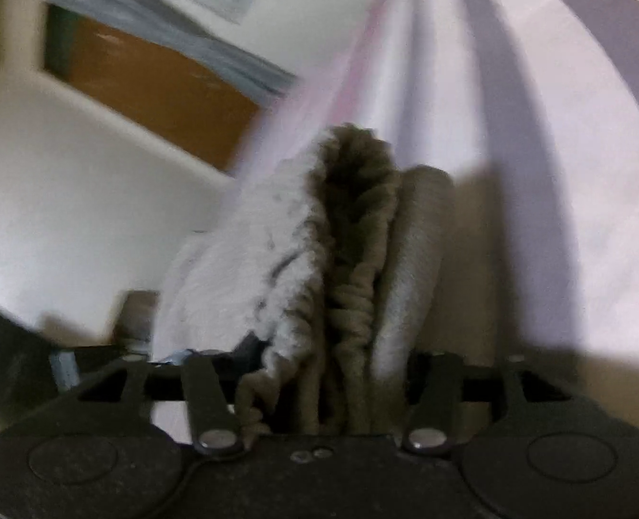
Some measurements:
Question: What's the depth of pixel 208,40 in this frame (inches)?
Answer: The camera sees pixel 208,40 at a depth of 60 inches.

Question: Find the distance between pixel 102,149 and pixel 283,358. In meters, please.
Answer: The straight-line distance between pixel 102,149 and pixel 283,358 is 2.61 meters.

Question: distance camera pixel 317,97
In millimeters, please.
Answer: Pixel 317,97 has a depth from the camera of 561 millimeters.

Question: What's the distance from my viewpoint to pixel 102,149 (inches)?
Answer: The camera sees pixel 102,149 at a depth of 81 inches.

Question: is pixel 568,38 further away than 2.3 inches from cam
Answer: yep

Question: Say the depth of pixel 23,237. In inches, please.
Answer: Pixel 23,237 sits 64 inches from the camera.

